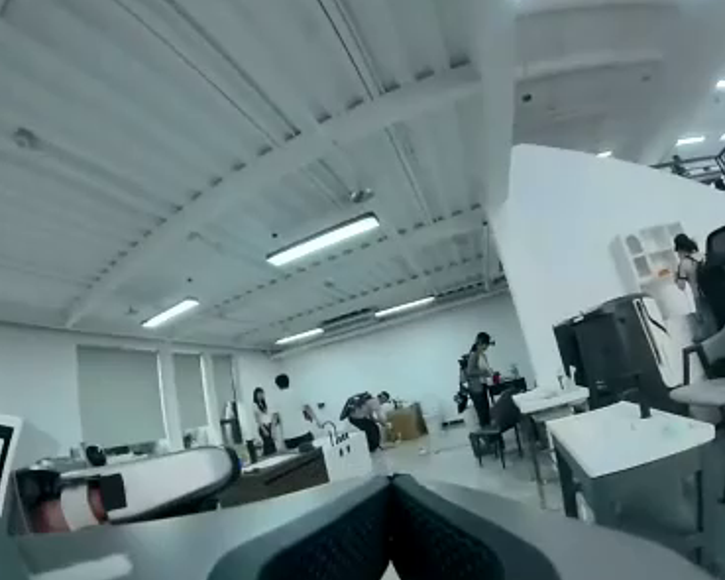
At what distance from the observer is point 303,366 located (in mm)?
5339

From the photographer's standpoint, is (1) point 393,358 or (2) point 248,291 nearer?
(2) point 248,291

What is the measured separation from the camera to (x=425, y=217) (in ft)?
11.048

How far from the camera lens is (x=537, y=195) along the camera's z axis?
3.333 metres

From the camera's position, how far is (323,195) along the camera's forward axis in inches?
106.22

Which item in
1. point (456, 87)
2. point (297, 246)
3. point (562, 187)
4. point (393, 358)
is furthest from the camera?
point (393, 358)

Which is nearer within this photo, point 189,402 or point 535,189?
point 535,189

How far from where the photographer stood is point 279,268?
3.788 m

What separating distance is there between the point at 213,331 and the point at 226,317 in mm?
666

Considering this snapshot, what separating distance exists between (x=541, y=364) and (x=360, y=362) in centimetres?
325.5

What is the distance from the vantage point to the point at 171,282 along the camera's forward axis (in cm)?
340.3

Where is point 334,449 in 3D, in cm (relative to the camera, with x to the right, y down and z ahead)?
(-35.5, 185.5, 318.5)

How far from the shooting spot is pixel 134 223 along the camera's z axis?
234.6cm

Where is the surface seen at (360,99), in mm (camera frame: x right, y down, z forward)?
(-33, -1258, 1831)

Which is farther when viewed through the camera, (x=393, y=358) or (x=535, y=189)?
(x=393, y=358)

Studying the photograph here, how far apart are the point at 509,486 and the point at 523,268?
2038 millimetres

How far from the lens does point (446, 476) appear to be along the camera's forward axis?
2.766 m

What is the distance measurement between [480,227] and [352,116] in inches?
81.86

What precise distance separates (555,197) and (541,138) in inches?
163.55

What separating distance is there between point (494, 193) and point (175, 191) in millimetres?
2763

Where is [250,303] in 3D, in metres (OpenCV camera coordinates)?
(-1.628, 0.177, 4.236)

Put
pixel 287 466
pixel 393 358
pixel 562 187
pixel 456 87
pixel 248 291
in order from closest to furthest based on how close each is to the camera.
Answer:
1. pixel 456 87
2. pixel 287 466
3. pixel 562 187
4. pixel 248 291
5. pixel 393 358

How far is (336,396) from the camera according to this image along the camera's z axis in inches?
199.70
